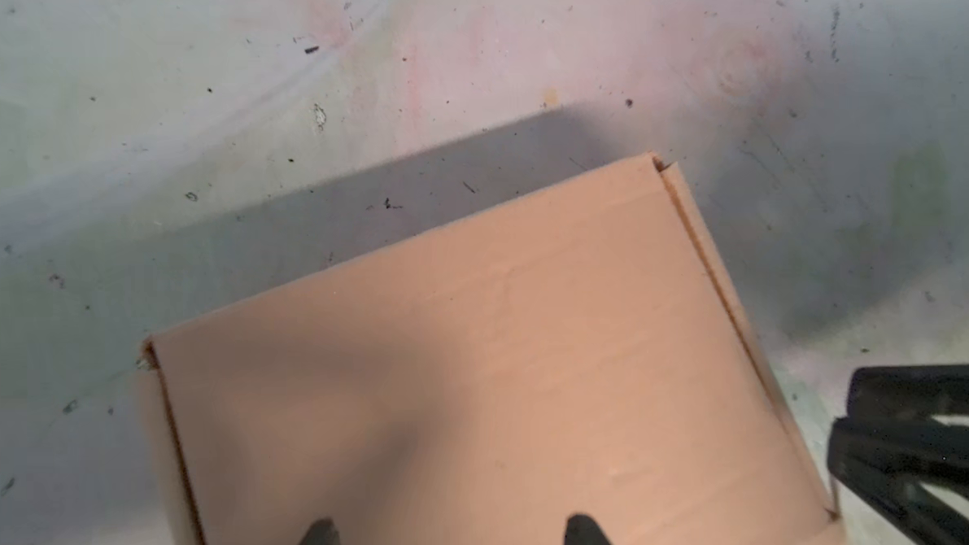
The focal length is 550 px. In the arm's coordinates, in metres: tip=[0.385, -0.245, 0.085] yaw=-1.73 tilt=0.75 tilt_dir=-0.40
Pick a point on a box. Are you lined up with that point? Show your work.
Box: pixel (509, 375)
Spot straight below the gripper: (410, 502)
Gap right in the image ≈ 0.025 m
Gap up in the image ≈ 0.025 m
Image right, in the arm's axes = (cos(yaw), sin(yaw)) = (cos(-1.73), sin(-1.73)) = (-0.159, -0.987)
Image up, in the arm's axes = (-sin(yaw), cos(yaw)) = (0.987, -0.159)
Move = gap right × image right + gap up × image up = 0.025 × (-0.159, -0.987) + 0.025 × (0.987, -0.159) = (0.021, -0.029) m
Target = tip + move = (0.385, -0.245) + (0.021, -0.029) = (0.406, -0.274) m
Length of the move = √(0.021² + (-0.029)²) = 0.036 m
Lined up (within 0.02 m)? 0.036 ≥ 0.02, so no
